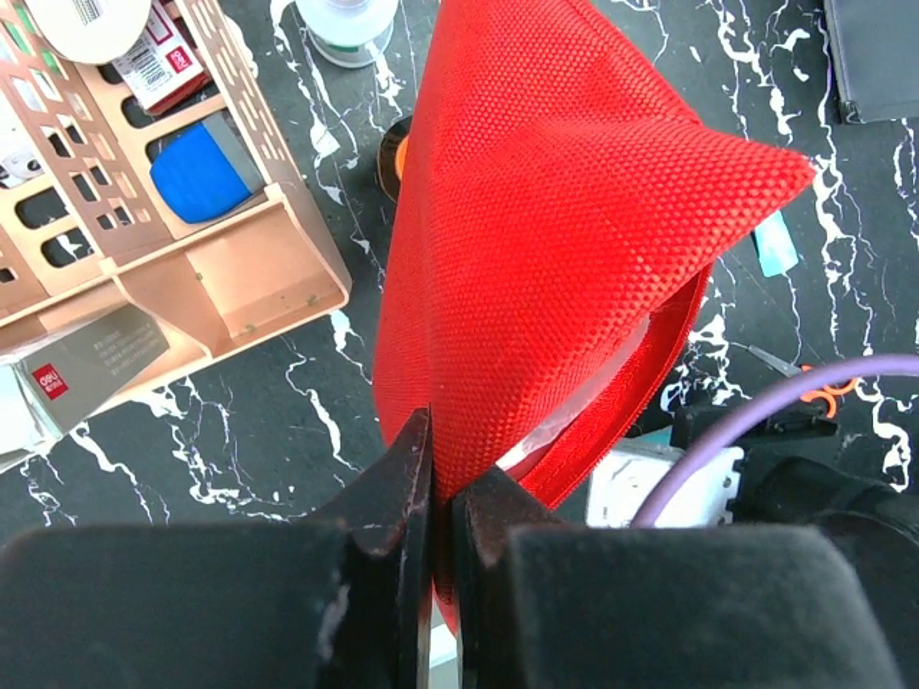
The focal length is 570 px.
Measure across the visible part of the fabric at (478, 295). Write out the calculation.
Actual size ≈ 11.5 cm
Opposite edges: (382, 429), (646, 62)
Apparent size = √((646 - 382)² + (429 - 62)²) = 452 px
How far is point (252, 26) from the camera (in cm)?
29.8
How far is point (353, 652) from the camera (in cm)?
4.4
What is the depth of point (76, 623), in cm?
3.0
